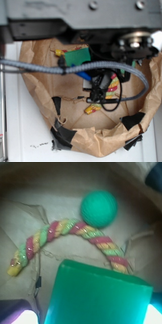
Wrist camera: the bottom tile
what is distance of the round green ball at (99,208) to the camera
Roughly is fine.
The depth is 18 cm.
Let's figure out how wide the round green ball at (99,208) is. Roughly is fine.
It measures about 4 cm.
